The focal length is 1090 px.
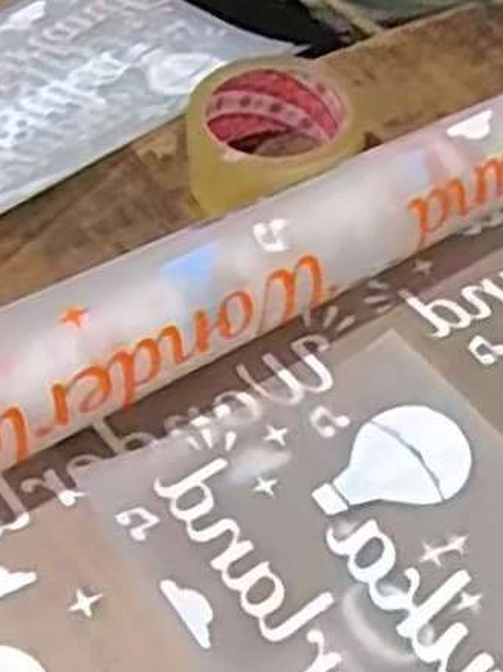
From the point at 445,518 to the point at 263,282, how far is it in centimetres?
13.1

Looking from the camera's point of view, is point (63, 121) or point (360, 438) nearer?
point (360, 438)

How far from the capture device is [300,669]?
0.40m

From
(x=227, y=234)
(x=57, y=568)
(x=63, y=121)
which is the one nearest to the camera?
(x=57, y=568)

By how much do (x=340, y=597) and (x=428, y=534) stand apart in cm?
5.0

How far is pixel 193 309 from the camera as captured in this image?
48.1cm

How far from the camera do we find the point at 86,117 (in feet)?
2.19

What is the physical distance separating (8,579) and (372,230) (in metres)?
0.23

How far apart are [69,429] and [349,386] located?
0.426ft

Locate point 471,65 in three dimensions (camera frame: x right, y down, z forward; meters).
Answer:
(0.137, -0.168, 0.670)

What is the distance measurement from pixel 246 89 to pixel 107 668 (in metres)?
0.32

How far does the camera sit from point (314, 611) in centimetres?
41.9

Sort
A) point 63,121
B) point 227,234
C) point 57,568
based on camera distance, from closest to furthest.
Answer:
1. point 57,568
2. point 227,234
3. point 63,121

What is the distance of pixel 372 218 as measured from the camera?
1.735 ft

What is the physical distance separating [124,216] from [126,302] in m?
0.12

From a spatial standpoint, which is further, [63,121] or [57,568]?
[63,121]

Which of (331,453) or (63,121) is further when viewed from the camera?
(63,121)

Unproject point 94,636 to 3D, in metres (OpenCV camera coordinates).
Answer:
(-0.062, 0.117, 0.430)

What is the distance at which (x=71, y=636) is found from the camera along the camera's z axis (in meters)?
0.43

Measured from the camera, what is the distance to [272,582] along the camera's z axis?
16.81 inches

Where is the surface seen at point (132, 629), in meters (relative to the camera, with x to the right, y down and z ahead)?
(-0.046, 0.114, 0.429)

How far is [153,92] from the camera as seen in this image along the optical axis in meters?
0.68

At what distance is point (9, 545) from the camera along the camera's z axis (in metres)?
0.46
